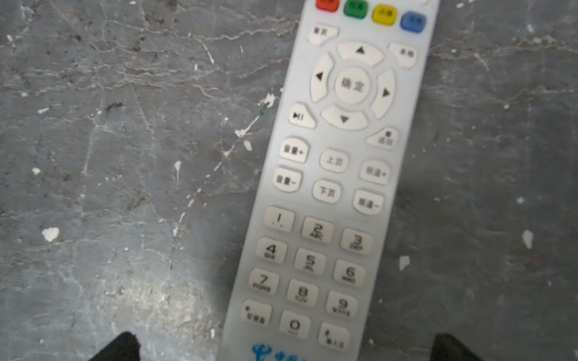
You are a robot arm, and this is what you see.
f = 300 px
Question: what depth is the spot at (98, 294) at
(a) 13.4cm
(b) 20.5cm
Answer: a

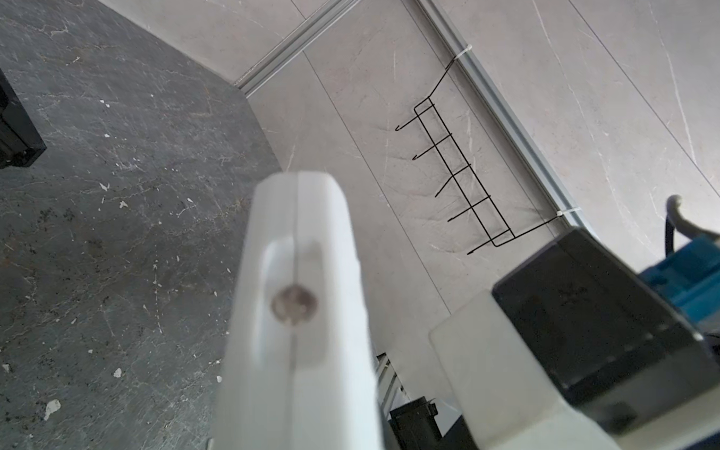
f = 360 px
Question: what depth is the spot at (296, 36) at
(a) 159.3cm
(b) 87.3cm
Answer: b

